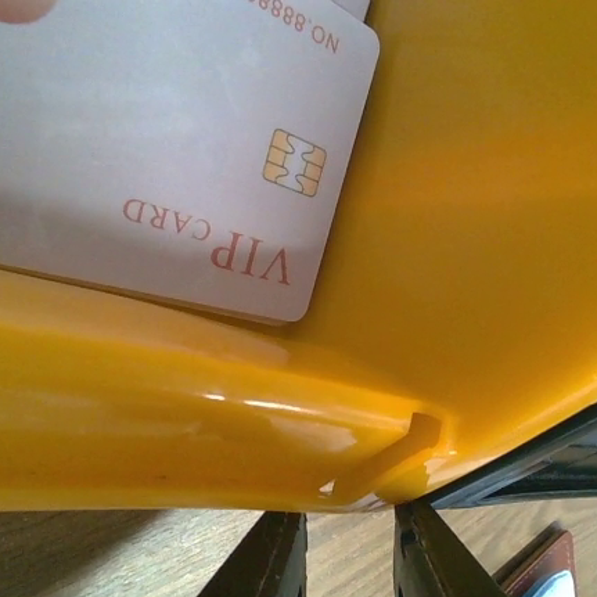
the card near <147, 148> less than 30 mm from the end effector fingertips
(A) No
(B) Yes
A

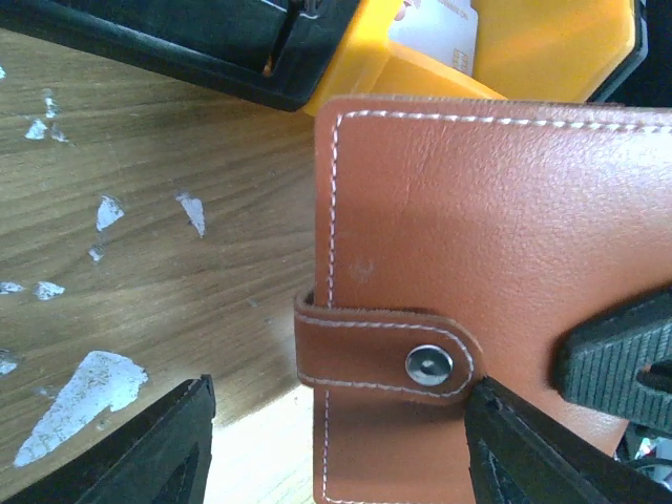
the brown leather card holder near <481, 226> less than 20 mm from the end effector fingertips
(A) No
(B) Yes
A

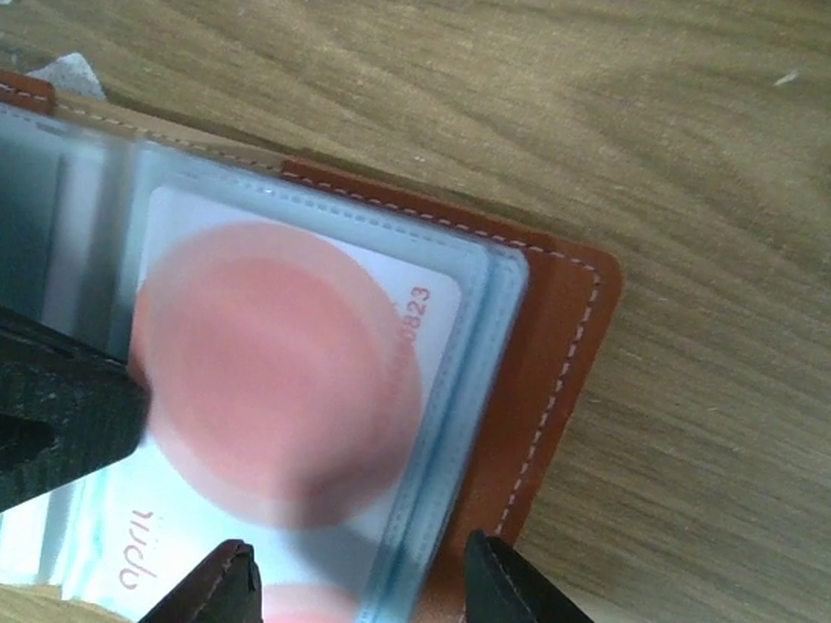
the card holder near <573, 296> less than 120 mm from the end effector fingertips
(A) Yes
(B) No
A

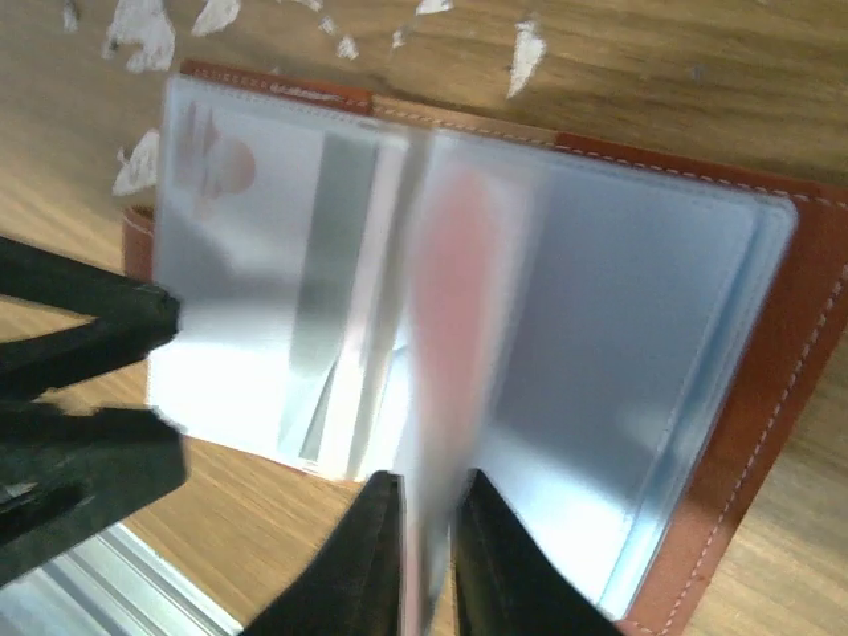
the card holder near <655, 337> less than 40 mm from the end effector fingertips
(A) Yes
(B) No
B

